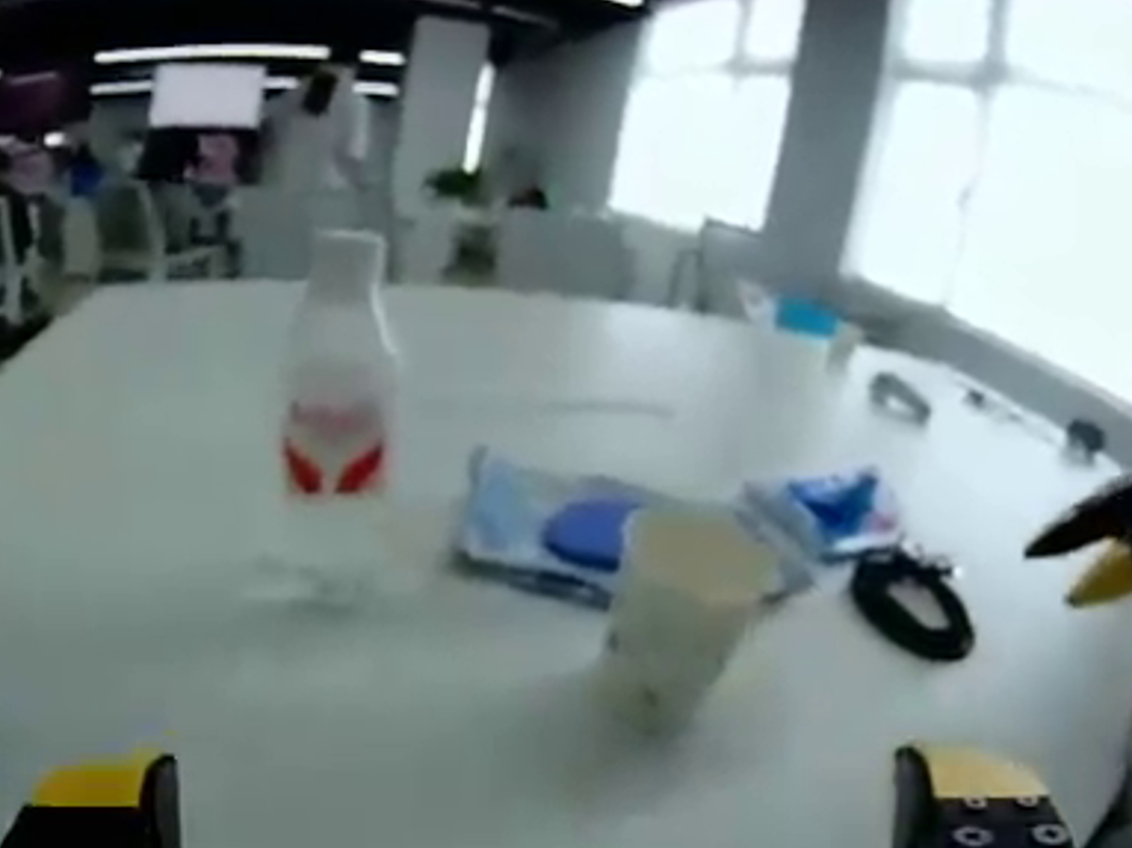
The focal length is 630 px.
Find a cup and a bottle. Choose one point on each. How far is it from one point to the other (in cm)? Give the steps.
Cup: at (690, 580), depth ≈ 23.4 cm
Bottle: at (344, 356), depth ≈ 25.0 cm
Difference across the image ≈ 16.5 cm
Depth difference = 25.0 − 23.4 = 1.6 cm
Distance = √(difference across the image² + depth difference²) = √(16.5² + 1.6²) = 16.6 cm
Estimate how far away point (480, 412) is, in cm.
57.0
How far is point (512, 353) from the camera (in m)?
0.769
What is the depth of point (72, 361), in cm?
54.6
